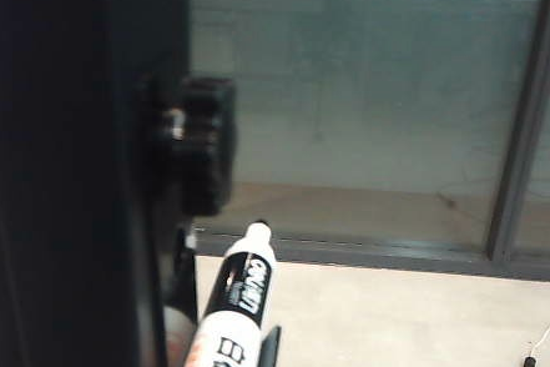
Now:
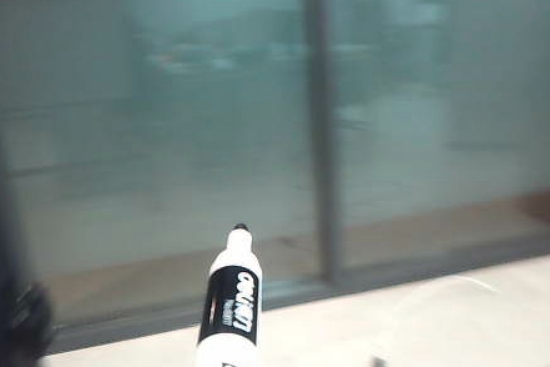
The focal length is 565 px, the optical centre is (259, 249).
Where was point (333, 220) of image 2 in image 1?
[517, 190]
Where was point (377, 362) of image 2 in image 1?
[527, 361]
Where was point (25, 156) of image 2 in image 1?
[207, 51]
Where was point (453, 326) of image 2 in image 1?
out of view
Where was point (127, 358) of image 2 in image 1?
hidden
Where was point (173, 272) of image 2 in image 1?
[324, 205]
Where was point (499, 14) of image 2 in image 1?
out of view
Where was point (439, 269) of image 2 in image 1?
out of view
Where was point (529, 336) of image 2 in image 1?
out of view
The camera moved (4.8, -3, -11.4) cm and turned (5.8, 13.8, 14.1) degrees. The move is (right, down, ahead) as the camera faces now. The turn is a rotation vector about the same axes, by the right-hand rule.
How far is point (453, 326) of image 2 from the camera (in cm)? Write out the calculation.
In image 1: out of view, so can't triangulate
Depth: about 195.4 cm
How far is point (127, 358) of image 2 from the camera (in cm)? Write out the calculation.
In image 1: hidden, so can't triangulate
Depth: about 194.5 cm
